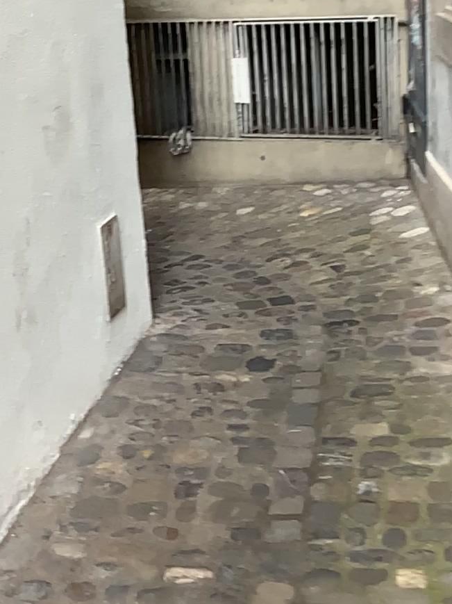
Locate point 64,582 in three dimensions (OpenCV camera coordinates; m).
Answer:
(-0.36, 0.62, 2.53)

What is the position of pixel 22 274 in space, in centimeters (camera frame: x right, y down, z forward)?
(-51, -7, 279)

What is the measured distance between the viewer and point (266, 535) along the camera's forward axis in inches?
104

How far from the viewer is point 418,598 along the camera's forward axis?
2395mm

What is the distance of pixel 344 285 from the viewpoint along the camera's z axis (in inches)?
160

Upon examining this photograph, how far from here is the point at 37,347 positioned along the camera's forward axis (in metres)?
2.89

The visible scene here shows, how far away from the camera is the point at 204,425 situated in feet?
10.3

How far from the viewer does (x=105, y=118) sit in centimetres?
335

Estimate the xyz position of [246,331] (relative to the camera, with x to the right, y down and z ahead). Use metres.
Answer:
(0.07, 0.10, 3.73)

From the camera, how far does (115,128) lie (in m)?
3.46

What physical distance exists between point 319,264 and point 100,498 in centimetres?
175

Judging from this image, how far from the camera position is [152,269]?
173 inches

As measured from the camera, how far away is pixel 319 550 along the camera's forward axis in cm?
258
